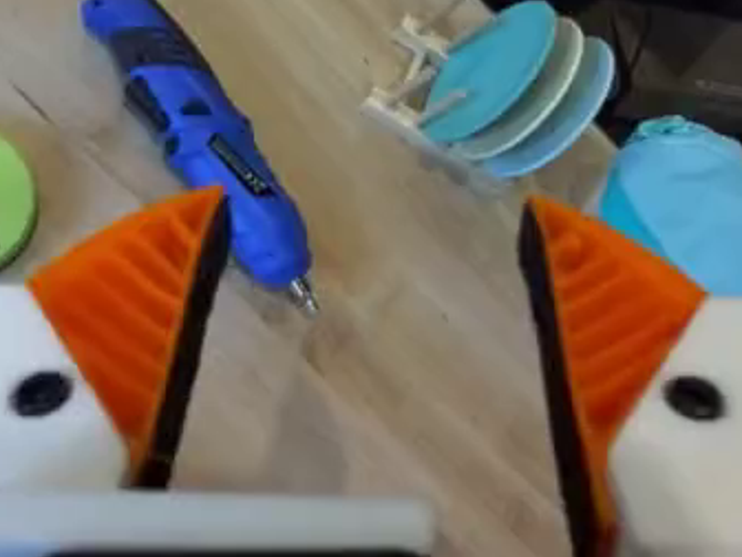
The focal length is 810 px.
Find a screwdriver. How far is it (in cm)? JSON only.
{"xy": [197, 142], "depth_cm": 47.5}
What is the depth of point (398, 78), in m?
0.603
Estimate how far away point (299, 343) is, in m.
0.512
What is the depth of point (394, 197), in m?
0.572
